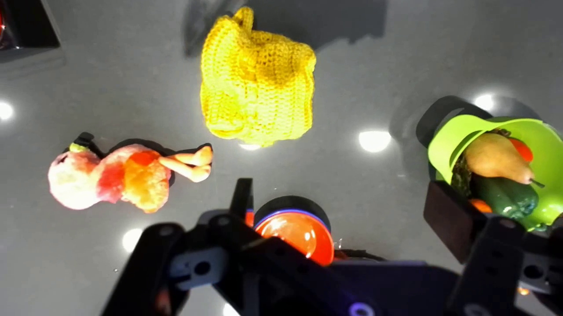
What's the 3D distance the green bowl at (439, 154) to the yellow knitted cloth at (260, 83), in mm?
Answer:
Somewhere around 264 millimeters.
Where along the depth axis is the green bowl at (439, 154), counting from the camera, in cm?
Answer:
The green bowl at (439, 154) sits about 44.4 centimeters away.
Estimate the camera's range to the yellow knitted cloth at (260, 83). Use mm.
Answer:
434 millimeters.
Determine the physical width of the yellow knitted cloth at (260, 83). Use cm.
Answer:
Best guess: 15.9 centimeters.
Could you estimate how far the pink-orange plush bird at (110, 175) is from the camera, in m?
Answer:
The pink-orange plush bird at (110, 175) sits about 0.442 meters away.
